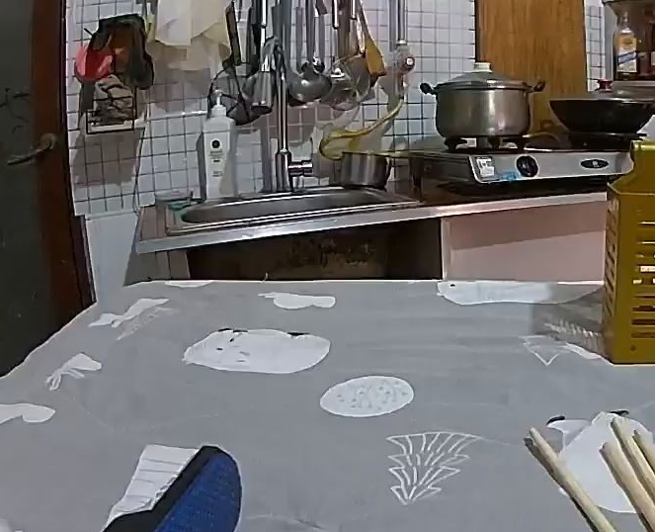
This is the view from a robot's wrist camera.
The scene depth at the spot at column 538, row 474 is 287 millimetres.
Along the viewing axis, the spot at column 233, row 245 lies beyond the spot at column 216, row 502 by 1096 millimetres.
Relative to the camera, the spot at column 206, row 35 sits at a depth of 1426 millimetres.
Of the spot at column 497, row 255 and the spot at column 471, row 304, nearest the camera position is the spot at column 471, row 304.
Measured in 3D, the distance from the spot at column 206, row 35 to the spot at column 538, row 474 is 1387 millimetres.
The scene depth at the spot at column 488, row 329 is 491 millimetres.
